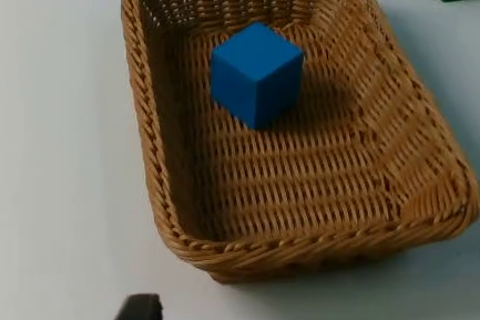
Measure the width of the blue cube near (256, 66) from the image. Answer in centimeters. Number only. 7.5
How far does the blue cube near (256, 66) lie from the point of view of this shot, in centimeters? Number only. 49.1
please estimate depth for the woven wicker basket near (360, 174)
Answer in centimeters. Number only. 49.5
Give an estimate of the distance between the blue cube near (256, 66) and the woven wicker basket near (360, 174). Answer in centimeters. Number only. 10.9
